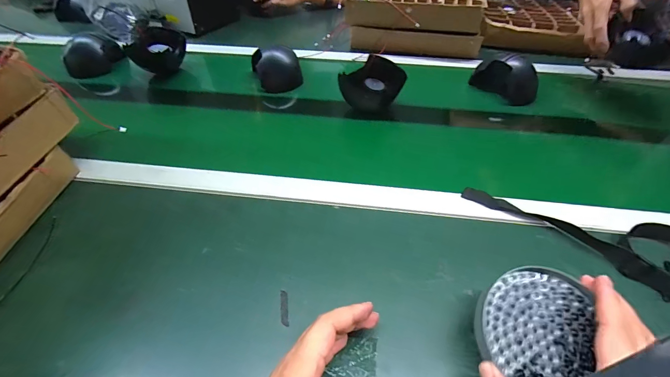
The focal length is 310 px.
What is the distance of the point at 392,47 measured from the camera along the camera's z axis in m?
0.708

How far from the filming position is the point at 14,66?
1.151ft

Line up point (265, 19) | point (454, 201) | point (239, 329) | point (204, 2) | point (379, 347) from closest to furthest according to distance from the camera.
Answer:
point (379, 347), point (239, 329), point (454, 201), point (204, 2), point (265, 19)

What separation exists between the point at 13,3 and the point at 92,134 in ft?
3.449

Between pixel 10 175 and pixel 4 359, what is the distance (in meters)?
0.193

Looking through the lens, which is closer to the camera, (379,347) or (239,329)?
(379,347)

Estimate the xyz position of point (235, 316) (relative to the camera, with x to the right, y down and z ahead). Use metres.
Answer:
(-0.117, 0.151, 0.367)

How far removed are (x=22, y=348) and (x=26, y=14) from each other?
1.313 meters

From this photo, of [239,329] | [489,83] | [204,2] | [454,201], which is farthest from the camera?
[204,2]

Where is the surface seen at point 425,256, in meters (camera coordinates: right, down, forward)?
(0.109, 0.082, 0.372)

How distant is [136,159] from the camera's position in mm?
582

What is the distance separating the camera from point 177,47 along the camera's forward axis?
25.73 inches

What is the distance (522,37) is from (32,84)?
89.8 cm

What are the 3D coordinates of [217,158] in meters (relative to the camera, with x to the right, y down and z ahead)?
(-0.273, -0.070, 0.719)

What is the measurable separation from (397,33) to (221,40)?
0.488 m

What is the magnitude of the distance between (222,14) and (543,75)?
0.788 m

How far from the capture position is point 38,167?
0.385 metres

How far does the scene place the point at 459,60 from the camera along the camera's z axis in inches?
26.49

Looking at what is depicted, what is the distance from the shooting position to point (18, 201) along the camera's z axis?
0.365m

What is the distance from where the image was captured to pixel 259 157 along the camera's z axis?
765 millimetres

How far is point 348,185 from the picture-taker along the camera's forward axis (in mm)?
503

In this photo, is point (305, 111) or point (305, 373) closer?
point (305, 373)

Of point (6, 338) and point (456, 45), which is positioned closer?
point (6, 338)
